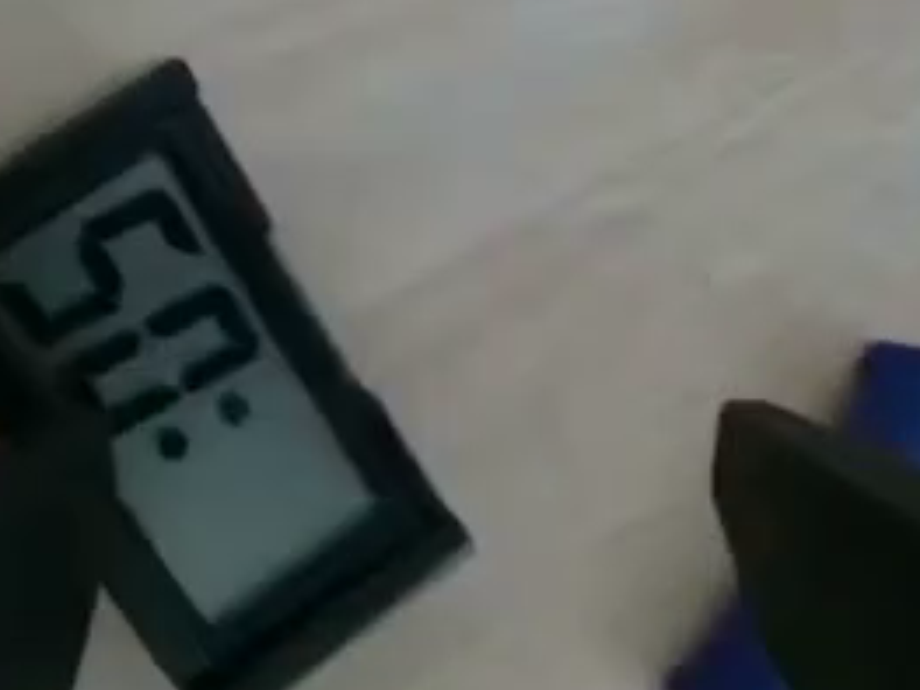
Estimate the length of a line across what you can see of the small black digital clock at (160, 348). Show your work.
True span ≈ 6.1 cm
Edge pixels: (19, 155), (364, 626)
Apparent span = √((364 − 19)² + (626 − 155)²) = 584 px
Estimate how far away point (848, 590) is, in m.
0.084
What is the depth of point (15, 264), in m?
0.105
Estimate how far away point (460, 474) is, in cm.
14.5
